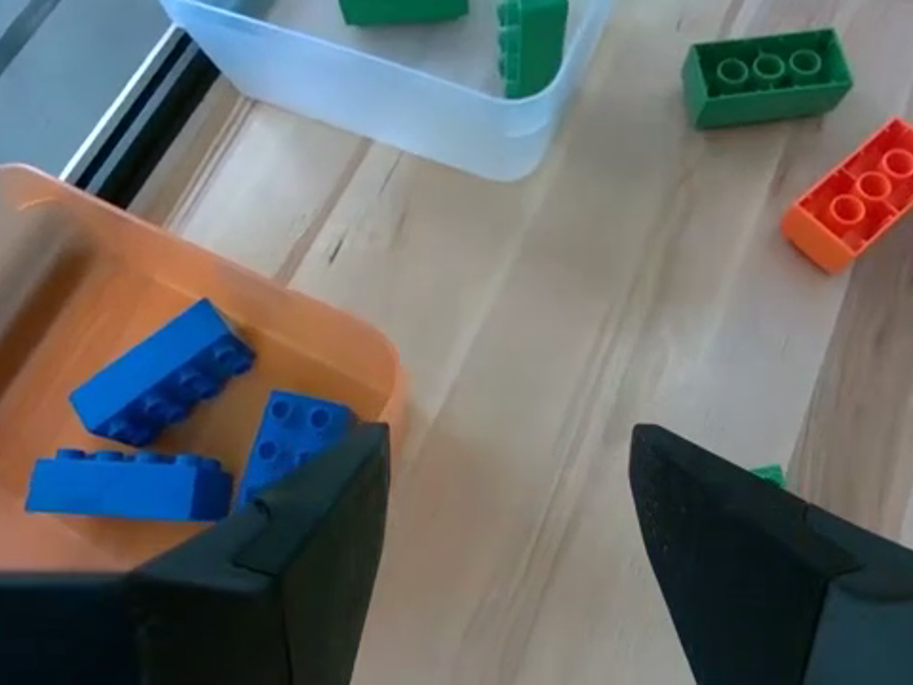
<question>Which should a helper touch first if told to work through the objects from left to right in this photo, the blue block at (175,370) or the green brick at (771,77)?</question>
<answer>the blue block</answer>
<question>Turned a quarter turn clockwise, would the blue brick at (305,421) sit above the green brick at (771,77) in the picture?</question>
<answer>yes</answer>
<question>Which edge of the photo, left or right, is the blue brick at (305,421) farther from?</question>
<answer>right</answer>
